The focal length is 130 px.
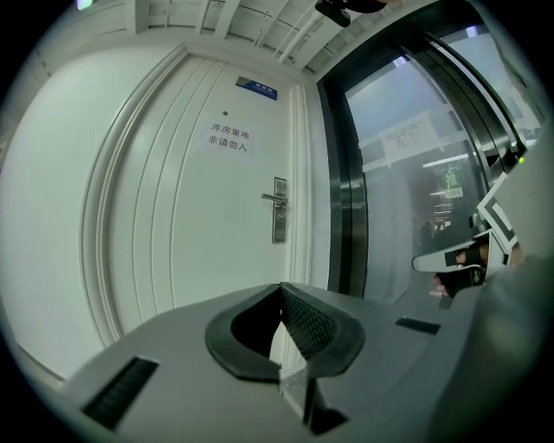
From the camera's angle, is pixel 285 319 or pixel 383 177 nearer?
pixel 285 319

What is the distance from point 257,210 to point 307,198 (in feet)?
0.912

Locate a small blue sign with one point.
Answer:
(255,87)

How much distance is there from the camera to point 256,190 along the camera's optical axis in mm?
602

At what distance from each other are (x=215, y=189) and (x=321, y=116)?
102.5cm

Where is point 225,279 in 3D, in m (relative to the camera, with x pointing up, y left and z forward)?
(-0.251, 0.223, 0.502)

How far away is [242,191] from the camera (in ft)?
1.869

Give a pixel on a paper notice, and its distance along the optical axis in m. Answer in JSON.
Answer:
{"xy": [229, 139], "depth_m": 0.549}

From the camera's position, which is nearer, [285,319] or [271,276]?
[285,319]

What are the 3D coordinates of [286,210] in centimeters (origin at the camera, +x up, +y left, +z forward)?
(5.2, -4.0, 66.2)

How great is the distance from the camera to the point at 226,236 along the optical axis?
0.523 metres

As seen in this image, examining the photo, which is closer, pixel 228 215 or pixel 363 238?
pixel 228 215

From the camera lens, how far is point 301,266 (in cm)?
64.2

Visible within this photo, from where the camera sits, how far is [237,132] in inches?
22.36

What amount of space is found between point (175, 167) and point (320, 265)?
2.874 ft

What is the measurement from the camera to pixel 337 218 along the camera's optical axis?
0.761m

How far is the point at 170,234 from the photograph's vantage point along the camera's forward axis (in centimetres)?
41.6

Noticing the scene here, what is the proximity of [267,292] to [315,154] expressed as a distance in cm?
86.8

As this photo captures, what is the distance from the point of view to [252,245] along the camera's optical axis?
574 mm
